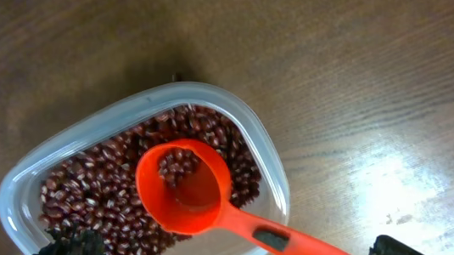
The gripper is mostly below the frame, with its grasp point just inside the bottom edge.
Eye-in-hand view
the scoop at (191, 209) sideways distance from gripper (centimeters): left 3.4
